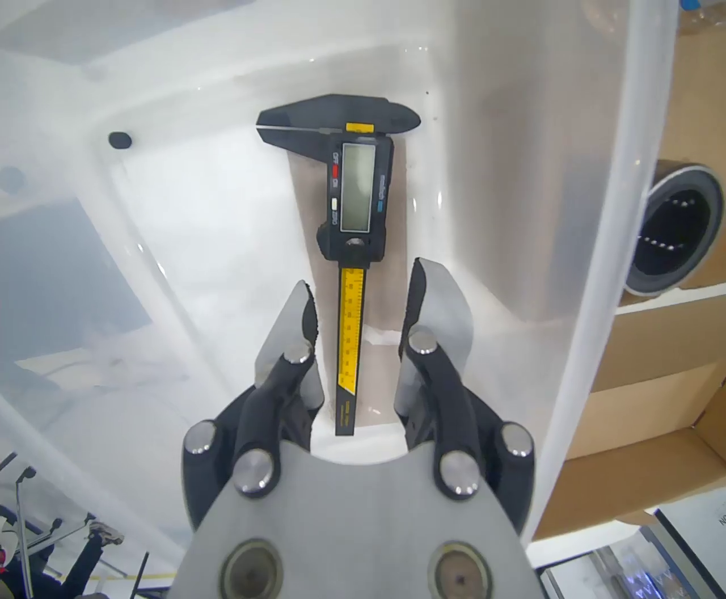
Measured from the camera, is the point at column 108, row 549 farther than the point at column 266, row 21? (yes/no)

Yes.

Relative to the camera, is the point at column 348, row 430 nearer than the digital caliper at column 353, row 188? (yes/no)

No.

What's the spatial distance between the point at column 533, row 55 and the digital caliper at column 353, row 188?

0.076 m.

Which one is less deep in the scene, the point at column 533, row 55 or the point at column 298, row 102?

The point at column 533, row 55.

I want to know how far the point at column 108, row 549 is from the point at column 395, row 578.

3.011 m.

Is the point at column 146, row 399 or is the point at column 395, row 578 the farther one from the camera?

The point at column 146, row 399.

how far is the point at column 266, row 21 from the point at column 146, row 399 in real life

0.256 m.

